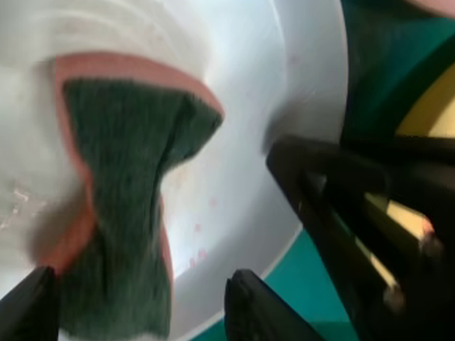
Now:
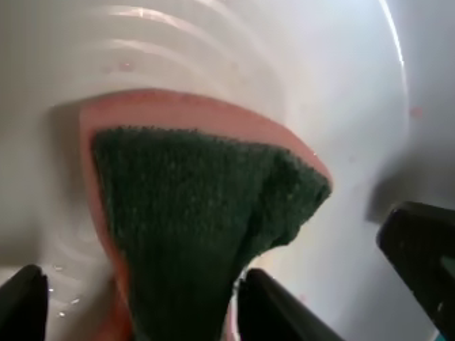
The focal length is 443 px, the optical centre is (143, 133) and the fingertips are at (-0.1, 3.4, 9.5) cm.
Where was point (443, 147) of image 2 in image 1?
[310, 90]
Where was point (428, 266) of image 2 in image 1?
[293, 177]
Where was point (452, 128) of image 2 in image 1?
[315, 75]
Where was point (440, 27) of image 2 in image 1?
out of view
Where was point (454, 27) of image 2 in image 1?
out of view
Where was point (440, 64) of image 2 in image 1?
[304, 25]
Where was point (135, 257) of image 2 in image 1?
[93, 164]
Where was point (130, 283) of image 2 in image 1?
[92, 183]
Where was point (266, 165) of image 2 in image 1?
[178, 102]
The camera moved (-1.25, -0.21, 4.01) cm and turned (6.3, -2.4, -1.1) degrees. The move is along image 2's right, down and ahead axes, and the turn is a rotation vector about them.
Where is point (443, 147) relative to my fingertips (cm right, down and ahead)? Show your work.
Match in image 1: (310, 90)
Lens distortion: small
Without the rotation = (310, 90) rotated by (-6.3, 2.4, 1.1) degrees = (331, 142)
Parallax in x = 331 - 443 = -112 px
Pixels from centre = 331 - 143 = 188 px
Depth = (focal length · move right - pixels from centre · move ahead) / parallax = (443 · (-1.25) - 188 · 4.01) / (-112) = (-553.75 - 753.88) / (-112) = -1307.63 / (-112) = 11.7 cm
Right of the camera = (x - centre x) · depth / focal length = (443 - 143) · 11.7 / 443 = 7.9 cm
Down from the camera = (y - centre y) · depth / focal length = (147 - 133) · 11.7 / 443 = 0.4 cm
From the fingertips = (right, down, depth) - fingertips = (7.9, 0.4, 11.7) - (-0.1, 3.4, 9.5) = (8.0, -3.0, 2.2) cm
If I closed now, would that point be between the fingertips? no
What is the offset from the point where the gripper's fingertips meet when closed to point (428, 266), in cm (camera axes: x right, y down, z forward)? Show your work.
Match in image 1: (293, 177)
Lens distortion: small
Without the rotation = (293, 177) rotated by (-6.3, 2.4, 1.1) degrees = (316, 231)
Parallax in x = 316 - 428 = -112 px
Pixels from centre = 316 - 143 = 173 px
Depth = (focal length · move right - pixels from centre · move ahead) / parallax = (443 · (-1.25) - 173 · 4.01) / (-112) = (-553.75 - 693.73) / (-112) = -1247.48 / (-112) = 11.1 cm
Right of the camera = (x - centre x) · depth / focal length = (428 - 143) · 11.1 / 443 = 7.1 cm
Down from the camera = (y - centre y) · depth / focal length = (266 - 133) · 11.1 / 443 = 3.3 cm
From the fingertips = (right, down, depth) - fingertips = (7.1, 3.3, 11.1) - (-0.1, 3.4, 9.5) = (7.2, -0.1, 1.6) cm
If I closed now, would that point be between the fingertips? no
